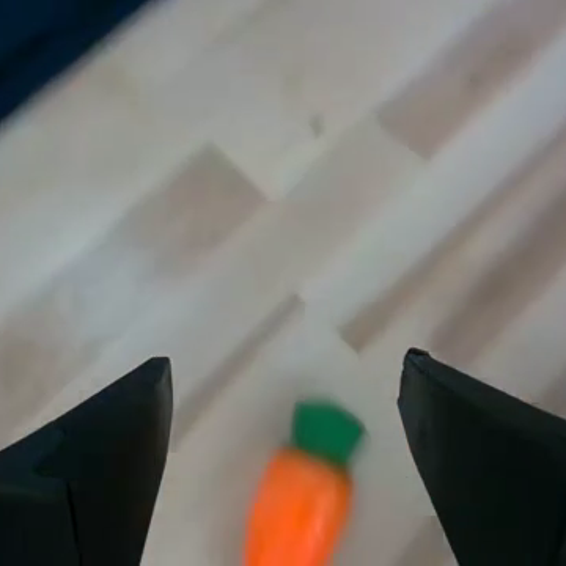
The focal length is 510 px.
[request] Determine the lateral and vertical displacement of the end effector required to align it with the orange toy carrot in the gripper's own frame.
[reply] 0.017 metres to the right and 0.090 metres down
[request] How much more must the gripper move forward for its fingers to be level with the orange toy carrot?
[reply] 0.066 metres
